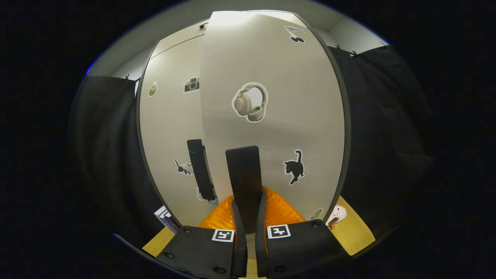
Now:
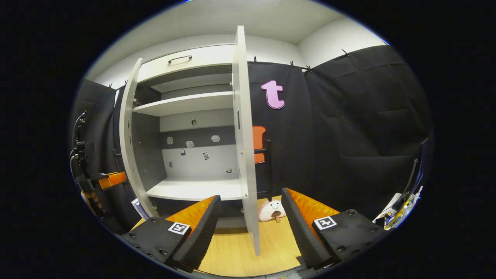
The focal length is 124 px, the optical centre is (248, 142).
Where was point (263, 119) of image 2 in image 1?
hidden
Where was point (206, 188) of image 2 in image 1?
hidden
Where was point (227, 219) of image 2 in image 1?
hidden
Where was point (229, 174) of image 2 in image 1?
hidden
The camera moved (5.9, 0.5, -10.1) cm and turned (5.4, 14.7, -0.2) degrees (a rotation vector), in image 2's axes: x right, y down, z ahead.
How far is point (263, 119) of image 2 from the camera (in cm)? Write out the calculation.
Same point in image 1: hidden, so can't triangulate
Estimated depth ~ 73.4 cm
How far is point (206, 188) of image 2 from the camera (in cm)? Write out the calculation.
Same point in image 1: hidden, so can't triangulate
Estimated depth ~ 53.6 cm
